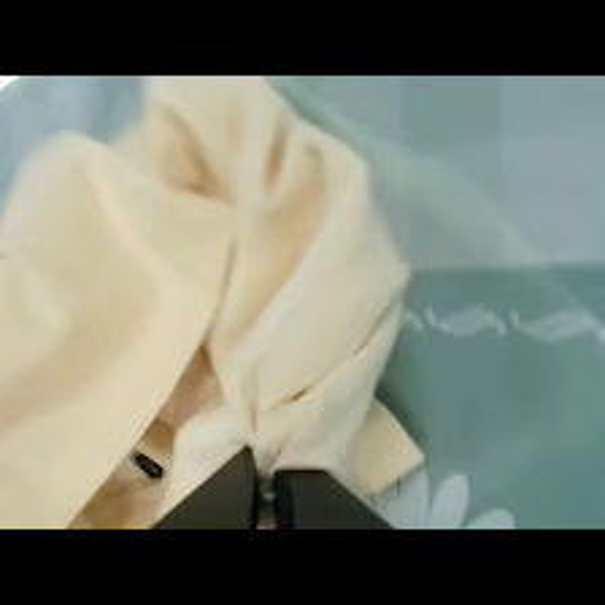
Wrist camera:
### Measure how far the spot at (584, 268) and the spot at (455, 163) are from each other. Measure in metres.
Just about 0.057 metres.

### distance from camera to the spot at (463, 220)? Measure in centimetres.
That's 21.8 centimetres.

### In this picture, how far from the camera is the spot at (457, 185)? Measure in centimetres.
About 21.8 centimetres from the camera.

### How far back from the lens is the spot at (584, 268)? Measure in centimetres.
Somewhere near 19.2 centimetres.

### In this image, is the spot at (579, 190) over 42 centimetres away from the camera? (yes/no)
no

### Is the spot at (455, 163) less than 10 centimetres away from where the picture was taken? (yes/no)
no

